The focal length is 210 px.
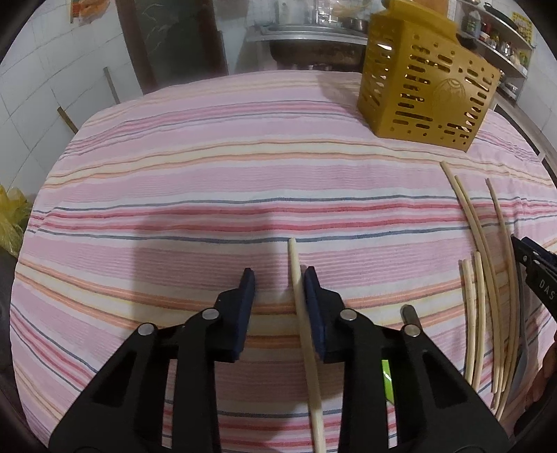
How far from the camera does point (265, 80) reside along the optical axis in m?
0.266

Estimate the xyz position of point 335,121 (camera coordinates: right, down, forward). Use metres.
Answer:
(0.060, -0.105, 0.203)

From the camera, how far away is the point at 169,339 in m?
0.065

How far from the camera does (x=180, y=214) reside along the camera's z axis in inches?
5.74

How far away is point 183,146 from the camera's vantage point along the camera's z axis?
0.187m

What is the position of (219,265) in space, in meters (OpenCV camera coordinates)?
(-0.036, 0.027, 0.126)

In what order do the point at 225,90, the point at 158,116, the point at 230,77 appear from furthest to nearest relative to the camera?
the point at 230,77 > the point at 225,90 > the point at 158,116

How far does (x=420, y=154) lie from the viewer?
0.178 m

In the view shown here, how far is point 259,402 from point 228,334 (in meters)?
0.057

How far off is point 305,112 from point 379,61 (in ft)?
0.333

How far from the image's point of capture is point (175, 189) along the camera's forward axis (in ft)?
0.519

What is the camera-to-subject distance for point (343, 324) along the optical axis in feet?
0.232

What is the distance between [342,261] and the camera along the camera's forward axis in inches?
4.95

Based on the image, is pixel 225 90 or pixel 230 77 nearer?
pixel 225 90

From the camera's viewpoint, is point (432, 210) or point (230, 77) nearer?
point (432, 210)

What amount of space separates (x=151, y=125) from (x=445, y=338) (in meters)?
0.355

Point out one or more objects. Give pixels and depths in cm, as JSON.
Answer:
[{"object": "chopstick", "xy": [304, 334], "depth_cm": 10.2}]

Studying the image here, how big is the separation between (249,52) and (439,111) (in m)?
1.389
